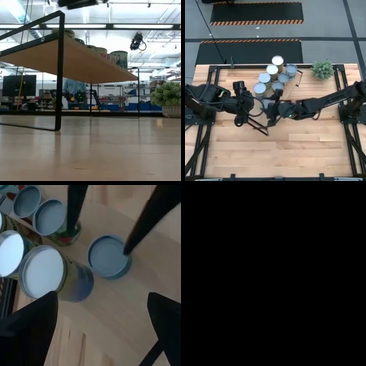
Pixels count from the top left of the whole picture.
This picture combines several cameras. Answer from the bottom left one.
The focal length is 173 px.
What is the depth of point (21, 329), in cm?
6.1
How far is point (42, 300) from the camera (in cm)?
9.0
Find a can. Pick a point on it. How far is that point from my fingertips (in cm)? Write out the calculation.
Where the fingertips would meet: at (107, 302), depth ≈ 11.0 cm
Can: at (109, 256), depth ≈ 25.7 cm
Forward = object depth − fingertip depth = 25.7 − 11.0 = 14.7 cm
Right of the fingertips ≈ 1.8 cm
Down from the fingertips ≈ -4.2 cm
Distance = √(forward² + right² + down²) = √(14.7² + 1.8² + (-4.2)²) = 15.4 cm
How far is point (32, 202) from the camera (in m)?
0.299
